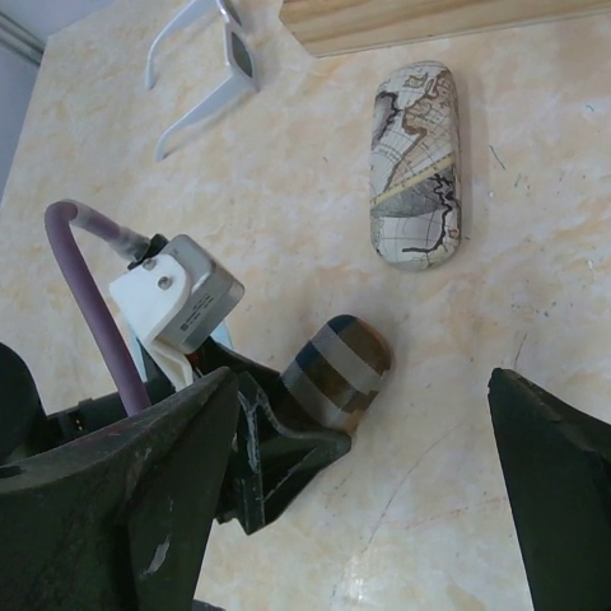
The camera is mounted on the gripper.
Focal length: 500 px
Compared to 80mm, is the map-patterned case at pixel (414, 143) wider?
no
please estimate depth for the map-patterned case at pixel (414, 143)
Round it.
34cm
